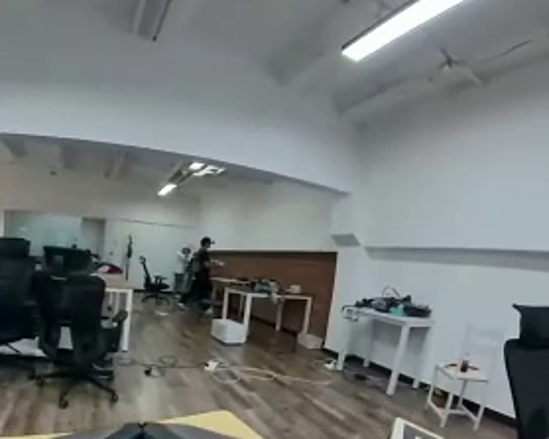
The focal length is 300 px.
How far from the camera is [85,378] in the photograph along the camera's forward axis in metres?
1.668

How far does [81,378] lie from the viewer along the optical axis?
5.460ft

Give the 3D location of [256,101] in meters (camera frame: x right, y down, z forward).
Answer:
(-0.144, -1.349, 3.507)

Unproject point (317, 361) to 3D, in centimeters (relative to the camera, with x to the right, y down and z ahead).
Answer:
(65.7, 179.0, 380.5)

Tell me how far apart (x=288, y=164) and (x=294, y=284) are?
2.398m

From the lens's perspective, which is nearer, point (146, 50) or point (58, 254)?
point (58, 254)

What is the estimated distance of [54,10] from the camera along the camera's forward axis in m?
2.259

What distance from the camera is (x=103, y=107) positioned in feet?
8.162

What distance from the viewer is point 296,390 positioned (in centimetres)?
266.0

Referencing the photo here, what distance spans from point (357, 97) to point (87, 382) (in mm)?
4352

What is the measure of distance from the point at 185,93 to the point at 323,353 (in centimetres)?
382.8

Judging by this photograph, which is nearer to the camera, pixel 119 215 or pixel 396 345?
pixel 396 345

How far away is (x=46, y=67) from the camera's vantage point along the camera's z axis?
2.194 m

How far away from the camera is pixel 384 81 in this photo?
146.09 inches

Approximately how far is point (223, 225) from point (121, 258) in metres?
2.075

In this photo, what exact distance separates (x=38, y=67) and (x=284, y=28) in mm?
2466

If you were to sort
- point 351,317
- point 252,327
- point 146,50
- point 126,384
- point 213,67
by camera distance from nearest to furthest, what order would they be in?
point 126,384 < point 146,50 < point 213,67 < point 351,317 < point 252,327

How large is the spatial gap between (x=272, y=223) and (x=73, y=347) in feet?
15.240

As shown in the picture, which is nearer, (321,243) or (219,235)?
(321,243)

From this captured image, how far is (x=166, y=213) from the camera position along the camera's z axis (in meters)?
5.126

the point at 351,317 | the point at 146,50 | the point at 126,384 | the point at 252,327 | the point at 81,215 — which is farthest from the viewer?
the point at 252,327

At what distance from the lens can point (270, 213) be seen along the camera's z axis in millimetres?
5956

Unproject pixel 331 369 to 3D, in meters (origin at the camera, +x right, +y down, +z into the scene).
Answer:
(0.801, 1.775, 3.578)
